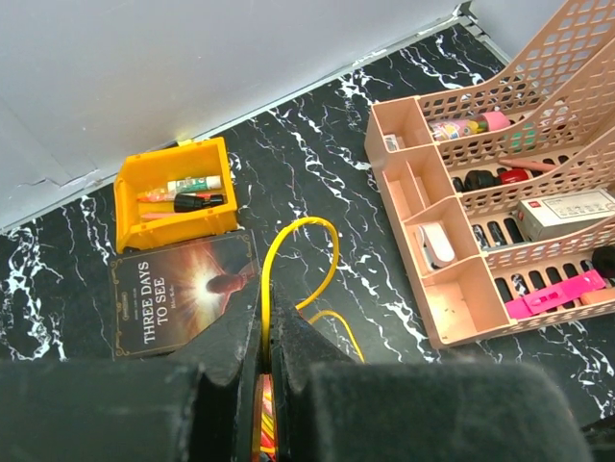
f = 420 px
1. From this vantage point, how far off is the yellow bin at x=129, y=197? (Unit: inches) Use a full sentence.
Seen from the camera, the yellow bin at x=129, y=197 lies at a depth of 23.3 in.
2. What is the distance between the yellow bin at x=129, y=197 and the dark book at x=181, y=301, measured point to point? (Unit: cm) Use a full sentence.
The dark book at x=181, y=301 lies at a distance from the yellow bin at x=129, y=197 of about 17.6 cm.
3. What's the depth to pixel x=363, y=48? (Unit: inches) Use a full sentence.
Measured from the camera, pixel x=363, y=48 is 29.0 in away.
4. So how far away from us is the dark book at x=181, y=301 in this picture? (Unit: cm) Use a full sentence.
The range from the camera to the dark book at x=181, y=301 is 54.7 cm.
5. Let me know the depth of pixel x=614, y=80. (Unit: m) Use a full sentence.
Pixel x=614, y=80 lies at roughly 0.525 m from the camera.
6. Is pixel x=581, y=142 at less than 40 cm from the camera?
No
